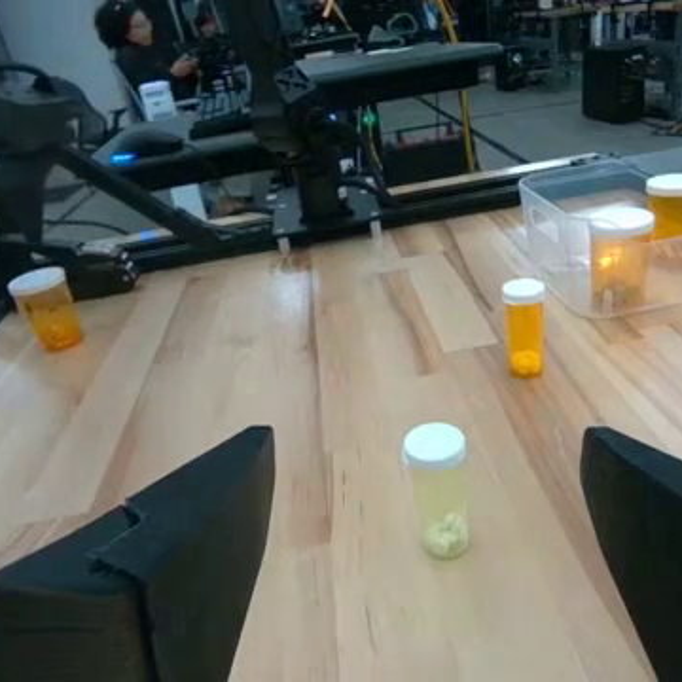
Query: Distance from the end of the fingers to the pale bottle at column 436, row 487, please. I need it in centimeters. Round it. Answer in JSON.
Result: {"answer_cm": 17}
